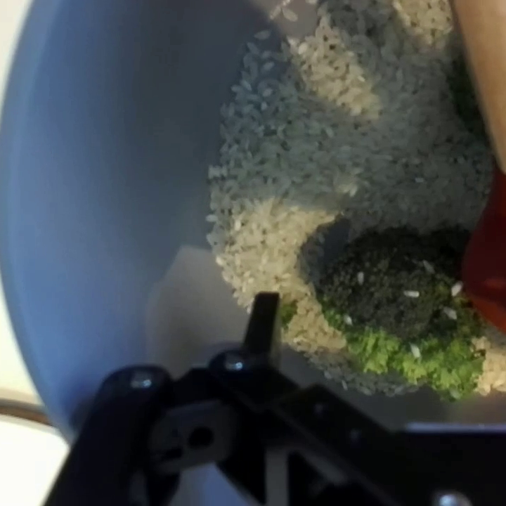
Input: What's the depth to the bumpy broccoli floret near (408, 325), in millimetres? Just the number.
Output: 172
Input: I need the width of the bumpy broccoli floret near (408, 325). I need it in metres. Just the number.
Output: 0.052
